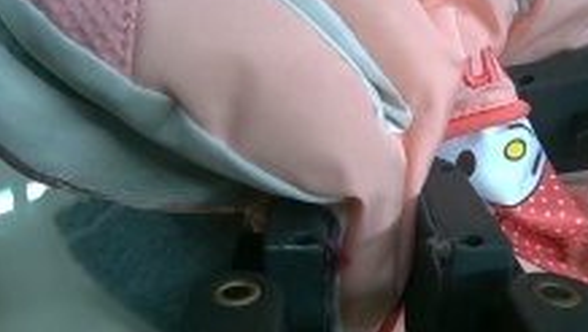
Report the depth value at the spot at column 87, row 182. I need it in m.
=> ~0.079 m
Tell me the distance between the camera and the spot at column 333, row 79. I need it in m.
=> ~0.076 m
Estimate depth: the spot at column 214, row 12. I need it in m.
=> ~0.070 m
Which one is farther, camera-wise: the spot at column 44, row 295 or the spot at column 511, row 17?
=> The spot at column 44, row 295
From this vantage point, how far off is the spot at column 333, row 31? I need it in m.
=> ~0.078 m
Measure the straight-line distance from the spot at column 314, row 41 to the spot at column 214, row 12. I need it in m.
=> ~0.013 m
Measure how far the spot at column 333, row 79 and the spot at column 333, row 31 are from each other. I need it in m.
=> ~0.007 m
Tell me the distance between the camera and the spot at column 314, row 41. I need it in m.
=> ~0.075 m
